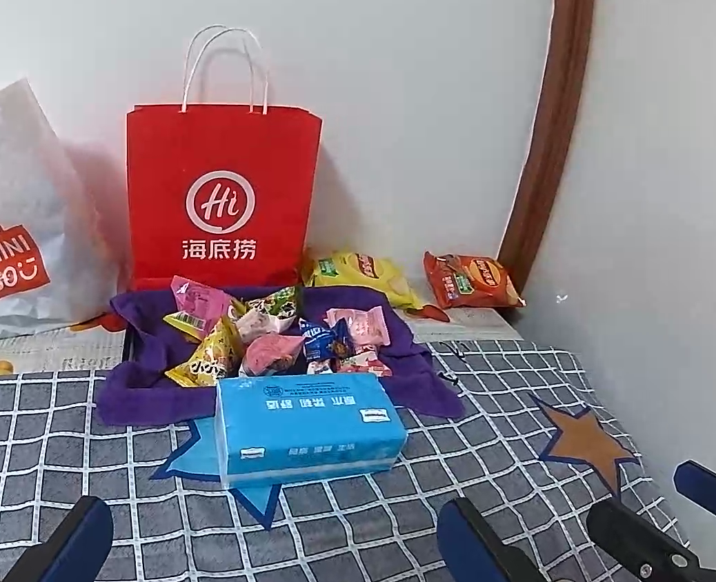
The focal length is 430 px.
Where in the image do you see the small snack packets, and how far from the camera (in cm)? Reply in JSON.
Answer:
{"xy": [274, 336], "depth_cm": 43.6}

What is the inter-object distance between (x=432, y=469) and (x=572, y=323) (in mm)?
491

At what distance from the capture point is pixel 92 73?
17.18 inches

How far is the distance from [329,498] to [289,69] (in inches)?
21.53

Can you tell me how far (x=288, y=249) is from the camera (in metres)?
0.561

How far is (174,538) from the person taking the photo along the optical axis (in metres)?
0.255

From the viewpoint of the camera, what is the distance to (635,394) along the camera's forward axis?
580 mm

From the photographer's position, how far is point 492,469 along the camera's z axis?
400 mm

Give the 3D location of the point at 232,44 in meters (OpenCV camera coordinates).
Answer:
(-0.147, -0.350, 0.500)

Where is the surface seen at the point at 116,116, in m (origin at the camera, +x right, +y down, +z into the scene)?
(-0.306, -0.258, 0.480)

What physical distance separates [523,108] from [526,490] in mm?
662

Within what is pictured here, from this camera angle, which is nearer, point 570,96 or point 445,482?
point 445,482

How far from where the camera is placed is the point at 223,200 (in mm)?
501

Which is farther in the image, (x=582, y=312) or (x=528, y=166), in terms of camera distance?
(x=528, y=166)

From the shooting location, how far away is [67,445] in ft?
0.969

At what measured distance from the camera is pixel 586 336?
69.5 centimetres

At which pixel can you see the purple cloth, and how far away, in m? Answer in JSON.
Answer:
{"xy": [136, 395], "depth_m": 0.337}

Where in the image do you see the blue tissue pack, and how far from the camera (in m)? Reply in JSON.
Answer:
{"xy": [310, 433], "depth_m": 0.321}

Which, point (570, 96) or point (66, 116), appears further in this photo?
point (570, 96)

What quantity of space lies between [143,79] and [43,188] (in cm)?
21.5
